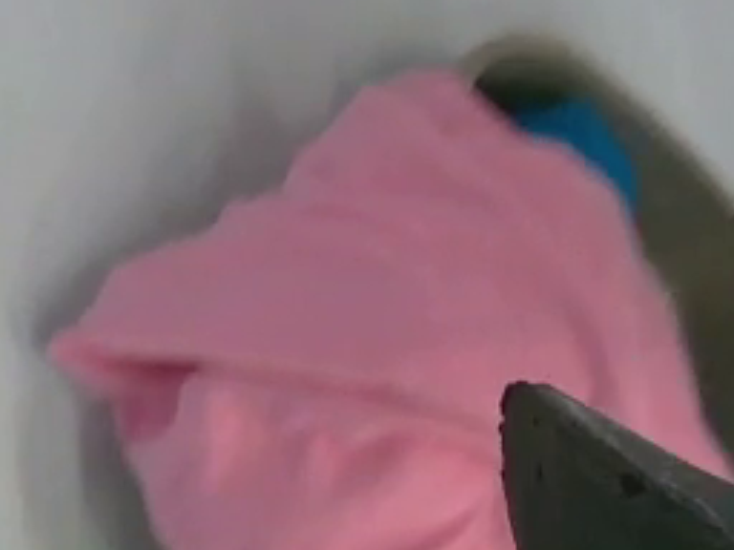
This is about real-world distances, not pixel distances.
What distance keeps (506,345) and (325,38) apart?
0.20 metres

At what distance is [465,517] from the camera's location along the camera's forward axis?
36.4cm

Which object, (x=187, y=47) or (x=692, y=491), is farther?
(x=187, y=47)

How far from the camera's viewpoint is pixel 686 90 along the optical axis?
673mm

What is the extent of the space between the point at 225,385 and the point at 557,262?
0.407 ft

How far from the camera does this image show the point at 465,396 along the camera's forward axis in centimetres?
36.1

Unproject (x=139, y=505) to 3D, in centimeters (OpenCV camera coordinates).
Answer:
(-8.6, 8.7, 41.2)

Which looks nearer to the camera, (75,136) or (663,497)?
(663,497)

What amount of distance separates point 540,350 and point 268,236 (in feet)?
0.33

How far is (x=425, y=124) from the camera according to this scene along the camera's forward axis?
1.374 ft

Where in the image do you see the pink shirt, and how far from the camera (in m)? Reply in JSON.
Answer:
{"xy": [405, 388], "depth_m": 0.356}

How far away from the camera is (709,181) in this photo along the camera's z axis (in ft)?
1.85

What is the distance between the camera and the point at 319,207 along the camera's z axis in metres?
0.40

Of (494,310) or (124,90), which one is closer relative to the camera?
(494,310)

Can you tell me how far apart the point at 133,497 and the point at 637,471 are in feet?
1.06

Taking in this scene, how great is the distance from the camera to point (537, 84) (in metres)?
0.51

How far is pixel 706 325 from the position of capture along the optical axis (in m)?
0.60

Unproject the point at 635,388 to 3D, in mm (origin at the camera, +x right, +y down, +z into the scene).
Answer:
(89, 39, 401)
